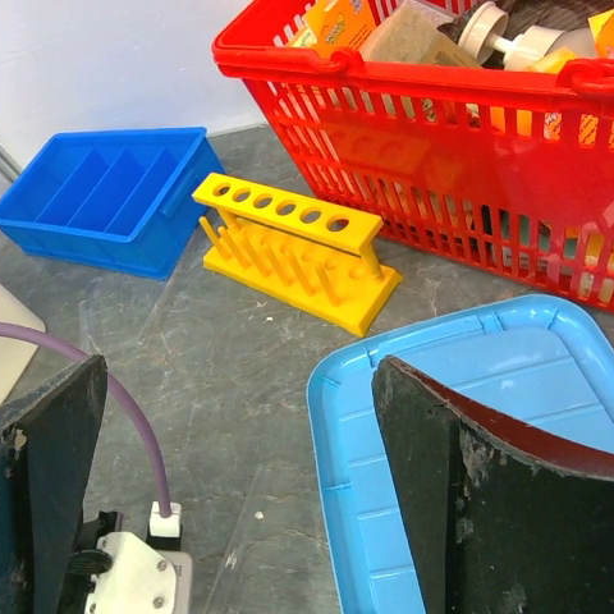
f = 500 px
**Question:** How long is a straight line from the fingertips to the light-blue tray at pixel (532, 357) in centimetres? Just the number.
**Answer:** 34.5

